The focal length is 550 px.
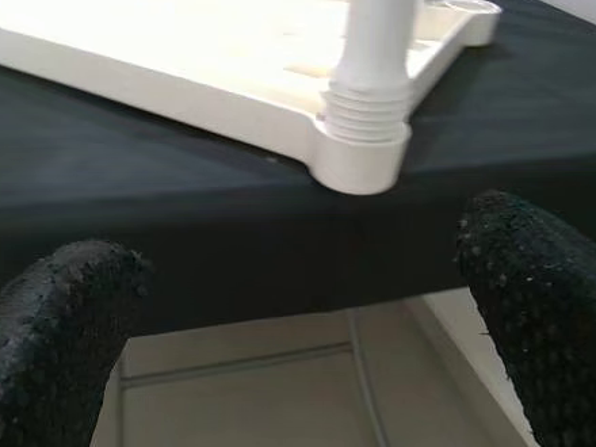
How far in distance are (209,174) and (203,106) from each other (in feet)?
0.171

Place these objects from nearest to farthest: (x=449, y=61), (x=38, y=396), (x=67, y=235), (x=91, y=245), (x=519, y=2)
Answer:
(x=38, y=396) < (x=91, y=245) < (x=67, y=235) < (x=449, y=61) < (x=519, y=2)

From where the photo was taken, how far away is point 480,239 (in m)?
0.094

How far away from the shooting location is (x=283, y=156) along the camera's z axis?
36.3 centimetres

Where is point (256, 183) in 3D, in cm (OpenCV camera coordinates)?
(-2.6, -2.5, 34.3)

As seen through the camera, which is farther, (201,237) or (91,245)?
(201,237)

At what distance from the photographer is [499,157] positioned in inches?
15.36

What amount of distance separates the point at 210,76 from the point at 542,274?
35.8 cm

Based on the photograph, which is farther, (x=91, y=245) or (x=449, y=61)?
(x=449, y=61)

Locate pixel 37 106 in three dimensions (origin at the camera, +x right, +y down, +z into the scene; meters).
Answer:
(-0.195, -0.088, 0.404)

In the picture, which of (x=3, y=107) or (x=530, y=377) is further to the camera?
(x=3, y=107)

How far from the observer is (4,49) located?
0.439m

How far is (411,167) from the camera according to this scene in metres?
0.368

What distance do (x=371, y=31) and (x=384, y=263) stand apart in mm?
169

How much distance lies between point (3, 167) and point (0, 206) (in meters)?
0.037

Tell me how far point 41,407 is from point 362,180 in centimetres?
26.9

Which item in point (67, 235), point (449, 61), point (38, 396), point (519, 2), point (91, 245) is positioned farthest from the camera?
point (519, 2)

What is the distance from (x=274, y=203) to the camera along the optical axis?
13.59 inches

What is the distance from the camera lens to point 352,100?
0.297m

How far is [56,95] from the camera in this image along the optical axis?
0.420 metres

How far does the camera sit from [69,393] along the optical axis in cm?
7.1

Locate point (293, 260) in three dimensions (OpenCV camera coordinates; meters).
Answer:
(-0.003, 0.024, 0.369)
